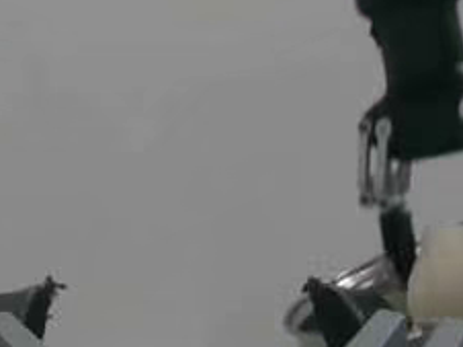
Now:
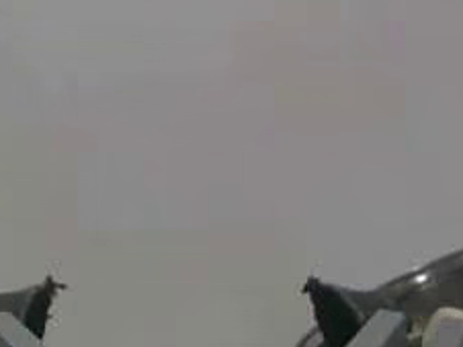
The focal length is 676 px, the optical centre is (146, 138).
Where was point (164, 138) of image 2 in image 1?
[165, 108]
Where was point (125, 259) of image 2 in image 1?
[121, 228]
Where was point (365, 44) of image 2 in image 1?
hidden
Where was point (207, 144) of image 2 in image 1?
[208, 116]
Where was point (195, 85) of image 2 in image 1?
[198, 55]
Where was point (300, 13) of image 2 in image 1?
out of view
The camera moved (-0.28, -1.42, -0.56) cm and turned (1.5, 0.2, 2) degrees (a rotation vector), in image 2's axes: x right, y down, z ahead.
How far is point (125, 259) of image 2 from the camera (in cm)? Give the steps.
Same point in image 1: (121, 228)
Lens distortion: small
With the camera's turn undone = (121, 228) rotated by (-1.5, -0.2, -2) degrees = (122, 247)
Parallax in y = 247 - 259 = -12 px
Pixels from centre = 247 - 138 = 109 px
Depth = (focal length * move down - pixels from centre * move ahead) / parallax = (676 * (-1.42) - 109 * (-0.56)) / (-12) = (-959.92 - (-61.04)) / (-12) = -898.88 / (-12) = 74.9 cm
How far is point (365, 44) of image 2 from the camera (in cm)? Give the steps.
Same point in image 1: hidden, so can't triangulate
Depth by eye ≈ 82.1 cm
